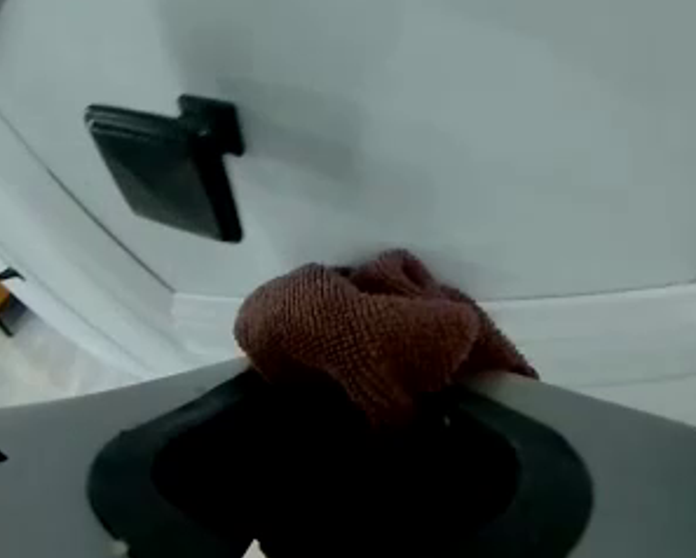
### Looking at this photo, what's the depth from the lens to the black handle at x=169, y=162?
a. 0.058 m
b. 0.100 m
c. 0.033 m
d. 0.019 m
a

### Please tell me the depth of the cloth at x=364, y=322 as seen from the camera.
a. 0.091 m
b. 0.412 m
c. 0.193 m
a

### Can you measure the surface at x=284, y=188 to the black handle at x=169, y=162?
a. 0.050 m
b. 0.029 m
b

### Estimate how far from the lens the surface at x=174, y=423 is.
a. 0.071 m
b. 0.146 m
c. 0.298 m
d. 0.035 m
a

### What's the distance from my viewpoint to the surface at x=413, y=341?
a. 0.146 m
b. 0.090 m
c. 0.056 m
b

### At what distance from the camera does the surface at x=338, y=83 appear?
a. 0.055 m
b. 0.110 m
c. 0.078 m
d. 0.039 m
a

